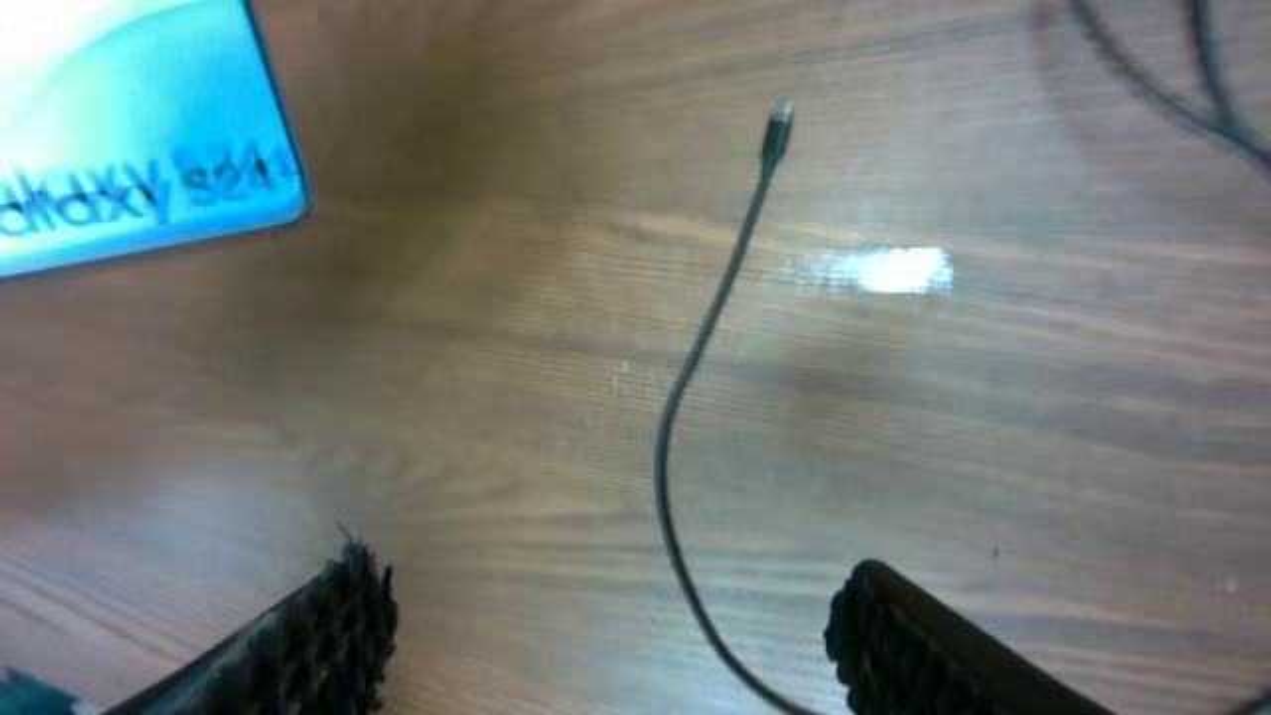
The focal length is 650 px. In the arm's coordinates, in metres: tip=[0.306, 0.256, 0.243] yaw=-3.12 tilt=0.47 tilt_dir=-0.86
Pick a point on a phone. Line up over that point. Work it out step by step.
Phone: pixel (147, 142)
Going straight down, the gripper lands at: (782, 391)
Error right in the picture ~ -0.127 m
Error up in the picture ~ 0.081 m
Picture right, in the arm's axes = (cos(yaw), sin(yaw)) = (cos(-3.12), sin(-3.12)) = (-1.000, -0.022)
Picture up, in the arm's axes = (-sin(yaw), cos(yaw)) = (0.022, -1.000)
Move = error right * picture right + error up * picture up = -0.127 * (-1.000, -0.022) + 0.081 * (0.022, -1.000) = (0.129, -0.078) m
Goal = tip + move = (0.306, 0.256) + (0.129, -0.078) = (0.435, 0.178) m
Length of the move = sqrt(0.129**2 + (-0.078)**2) = 0.151 m
Lined up before moving (within 0.02 m)? 0.151 >= 0.02, so no
